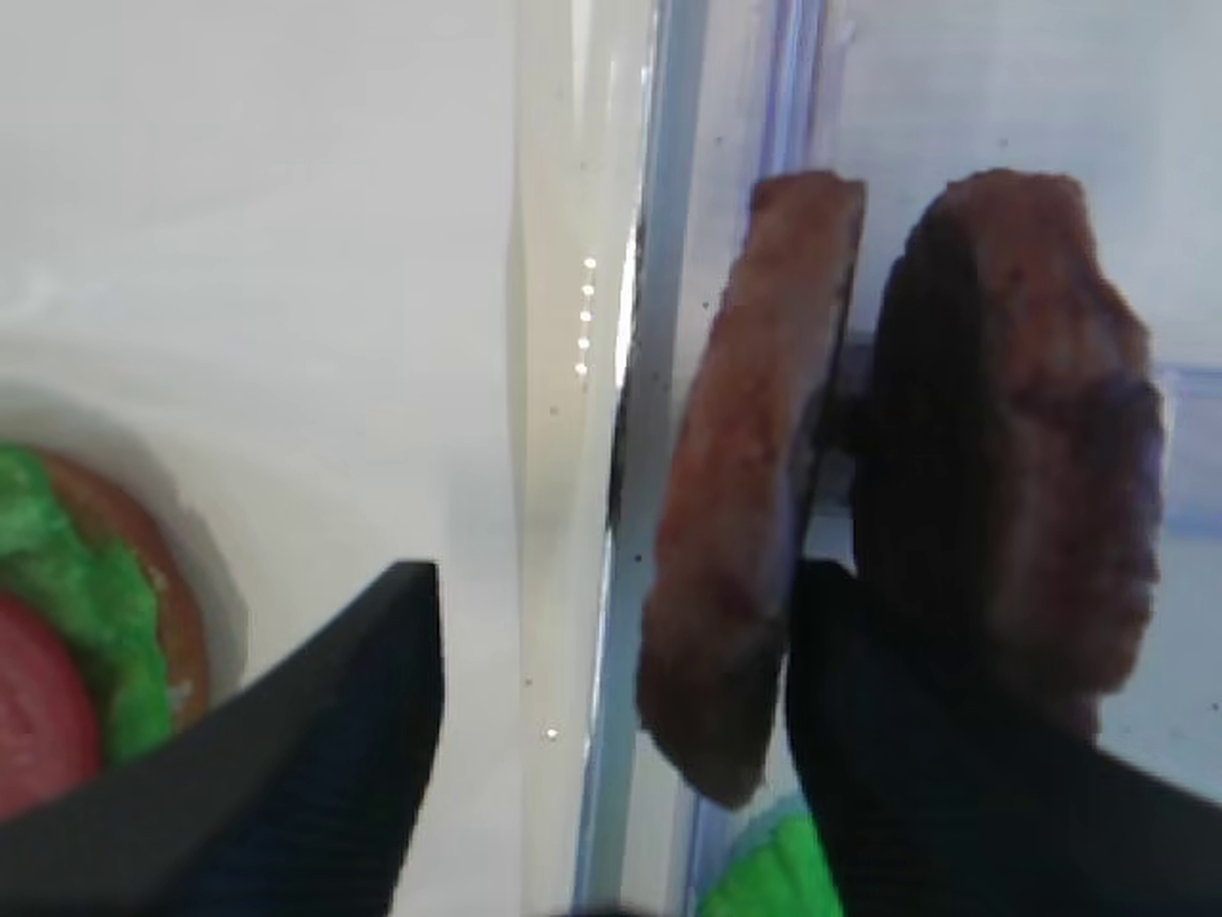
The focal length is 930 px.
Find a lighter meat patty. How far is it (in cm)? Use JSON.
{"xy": [736, 575], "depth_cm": 10.1}
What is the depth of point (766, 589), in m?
0.101
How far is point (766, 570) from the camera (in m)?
0.101
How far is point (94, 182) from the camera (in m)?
0.194
